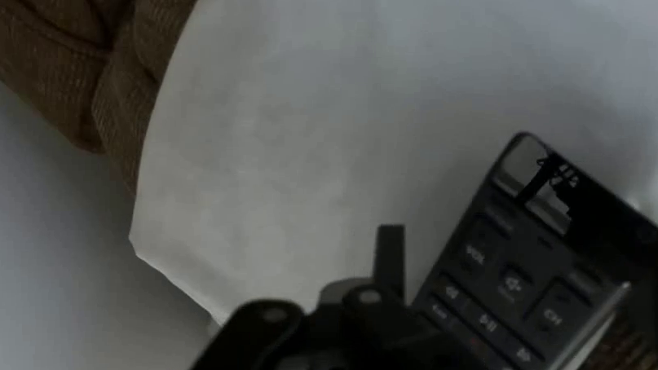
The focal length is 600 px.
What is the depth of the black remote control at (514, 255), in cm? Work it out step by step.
Physical span ~ 4.7 cm
Endpoints: (462, 217), (607, 324)
Span in the image = sqrt((607 - 462)**2 + (324 - 217)**2) = 180 px
Depth = focal length * physical span / span in the image = 600 * 4.7 / 180 = 15.7 cm
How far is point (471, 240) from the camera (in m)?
0.168
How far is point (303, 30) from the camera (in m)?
0.207
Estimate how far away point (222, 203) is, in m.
0.234
